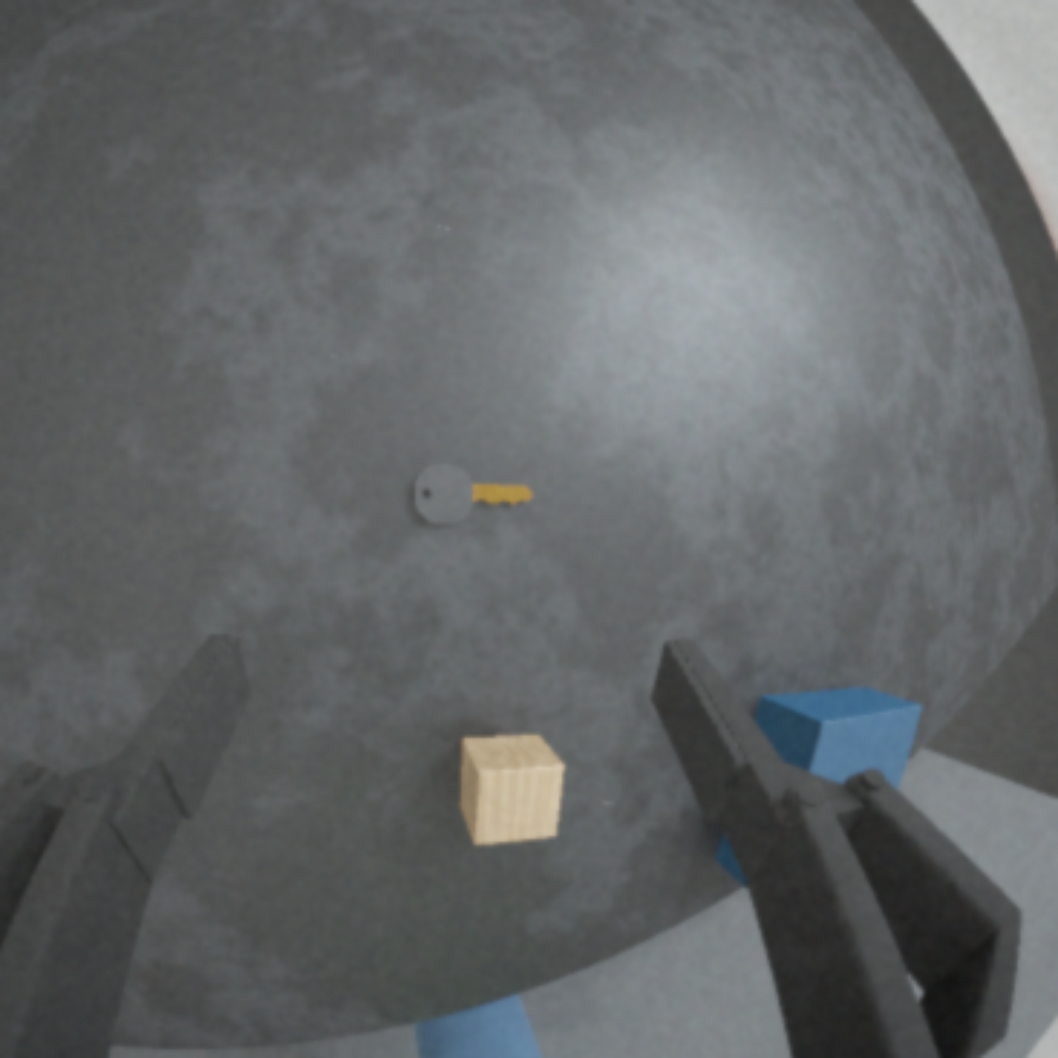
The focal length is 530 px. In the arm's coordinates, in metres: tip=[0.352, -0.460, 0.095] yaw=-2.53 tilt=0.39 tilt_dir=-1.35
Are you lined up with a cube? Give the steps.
Cube: at (508, 788)
Where the gripper would land: (412, 603)
Gap right in the picture ~ 0.035 m
Gap up in the picture ~ -0.071 m
Picture right, in the arm's axes = (cos(yaw), sin(yaw)) = (cos(-2.53), sin(-2.53)) = (-0.819, -0.574)
Picture up, in the arm's axes = (-sin(yaw), cos(yaw)) = (0.574, -0.819)
Move = gap right * picture right + gap up * picture up = 0.035 * (-0.819, -0.574) + (-0.071) * (0.574, -0.819) = (-0.069, 0.038) m
Goal = tip + move = (0.352, -0.460) + (-0.069, 0.038) = (0.283, -0.422) m
Length of the move = sqrt((-0.069)**2 + 0.038**2) = 0.079 m
Lined up (within 0.02 m)? 0.079 >= 0.02, so no
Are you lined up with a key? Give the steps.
Key: at (459, 494)
Where the gripper would land: (412, 603)
Gap right in the picture ~ 0.019 m
Gap up in the picture ~ 0.045 m
Picture right, in the arm's axes = (cos(yaw), sin(yaw)) = (cos(-2.53), sin(-2.53)) = (-0.819, -0.574)
Picture up, in the arm's axes = (-sin(yaw), cos(yaw)) = (0.574, -0.819)
Move = gap right * picture right + gap up * picture up = 0.019 * (-0.819, -0.574) + 0.045 * (0.574, -0.819) = (0.010, -0.048) m
Goal = tip + move = (0.352, -0.460) + (0.010, -0.048) = (0.362, -0.508) m
Length of the move = sqrt(0.010**2 + (-0.048)**2) = 0.049 m
Lined up (within 0.02 m)? 0.049 >= 0.02, so no
